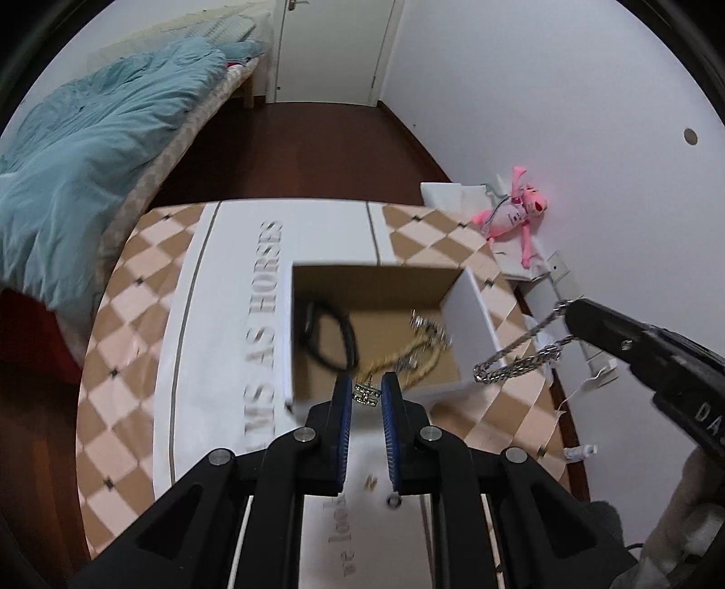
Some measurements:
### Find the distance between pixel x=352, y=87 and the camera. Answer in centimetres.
~175.1 cm

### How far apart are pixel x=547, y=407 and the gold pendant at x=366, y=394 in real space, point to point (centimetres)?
~28.3 cm

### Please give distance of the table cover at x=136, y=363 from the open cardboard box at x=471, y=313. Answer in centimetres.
~35.0 cm

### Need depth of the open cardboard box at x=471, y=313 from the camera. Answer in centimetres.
~26.1 cm

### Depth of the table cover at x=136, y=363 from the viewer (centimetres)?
~21.3 cm

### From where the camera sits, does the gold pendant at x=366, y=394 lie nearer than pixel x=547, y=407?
Yep

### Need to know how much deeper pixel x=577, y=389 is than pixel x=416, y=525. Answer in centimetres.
~46.5 cm

